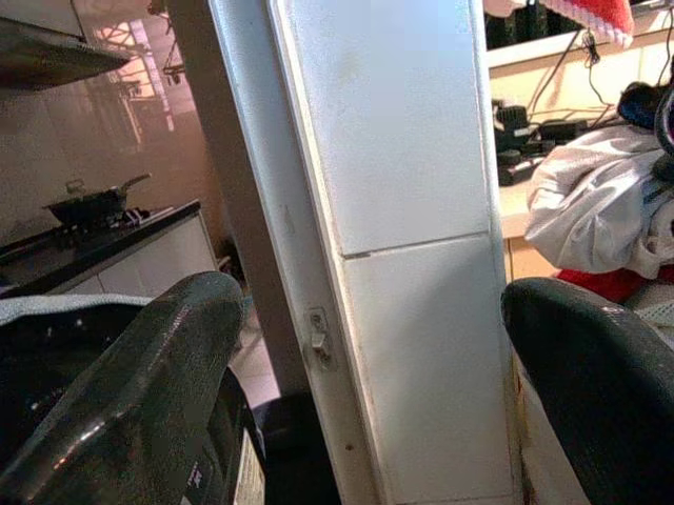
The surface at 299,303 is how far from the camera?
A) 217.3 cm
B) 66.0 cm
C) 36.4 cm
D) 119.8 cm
C
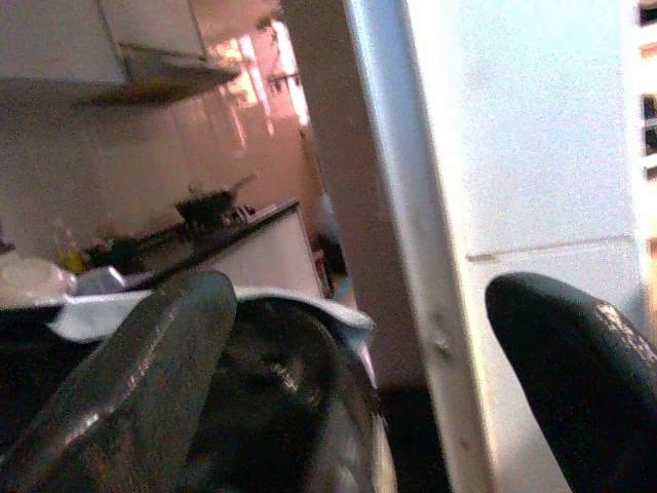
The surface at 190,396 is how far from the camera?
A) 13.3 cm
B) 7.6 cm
B
